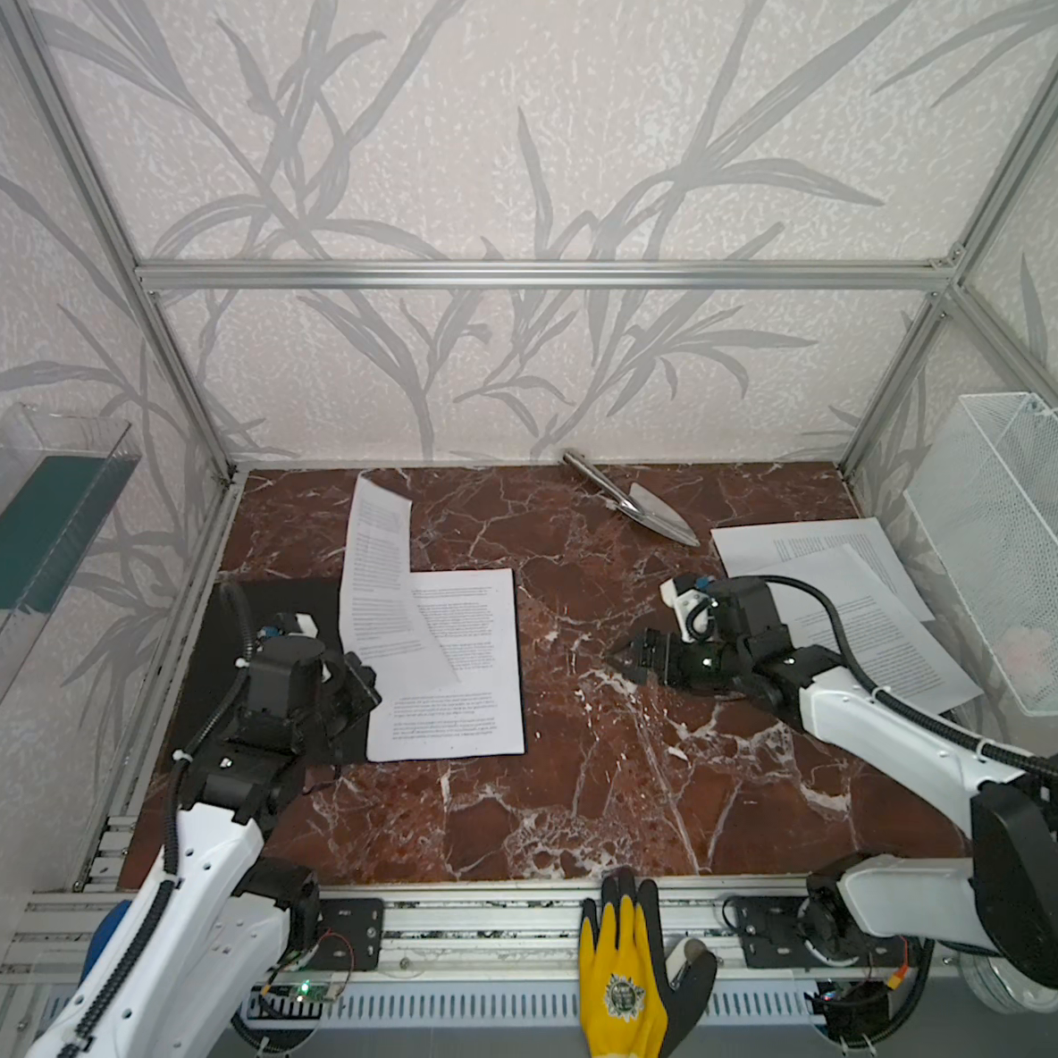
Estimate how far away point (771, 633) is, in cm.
69.4
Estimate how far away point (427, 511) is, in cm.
117.7
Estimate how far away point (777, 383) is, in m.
1.157
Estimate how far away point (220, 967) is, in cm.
56.5
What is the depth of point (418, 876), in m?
0.798
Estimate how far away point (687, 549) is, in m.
1.121
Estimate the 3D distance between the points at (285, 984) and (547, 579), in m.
0.628
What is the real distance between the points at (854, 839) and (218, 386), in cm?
117.0
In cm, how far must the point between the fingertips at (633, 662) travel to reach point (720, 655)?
14.5
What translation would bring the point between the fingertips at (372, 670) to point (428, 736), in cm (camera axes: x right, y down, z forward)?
5.9, 11.0, 8.9
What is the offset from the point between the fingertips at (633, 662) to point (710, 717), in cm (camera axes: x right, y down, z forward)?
12.1, 8.9, 5.6
